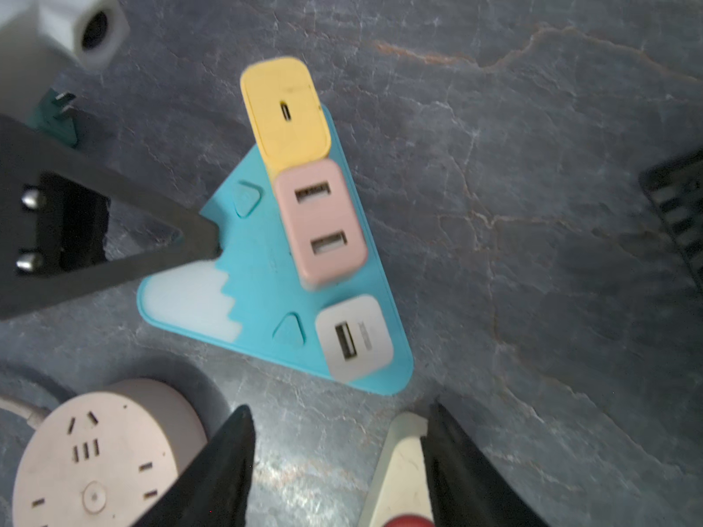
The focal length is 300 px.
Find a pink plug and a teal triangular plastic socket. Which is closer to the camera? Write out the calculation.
Pink plug: at (321, 224), depth ≈ 10.0 cm
Teal triangular plastic socket: at (260, 254), depth ≈ 13.9 cm
Comparison: 10.0 < 13.9
Closer: pink plug
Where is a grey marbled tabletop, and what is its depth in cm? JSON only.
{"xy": [552, 227], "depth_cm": 17.0}
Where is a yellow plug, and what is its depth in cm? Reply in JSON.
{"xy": [284, 115], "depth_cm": 11.2}
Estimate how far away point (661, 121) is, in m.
0.170
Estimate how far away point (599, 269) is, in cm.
16.4
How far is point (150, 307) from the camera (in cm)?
13.6
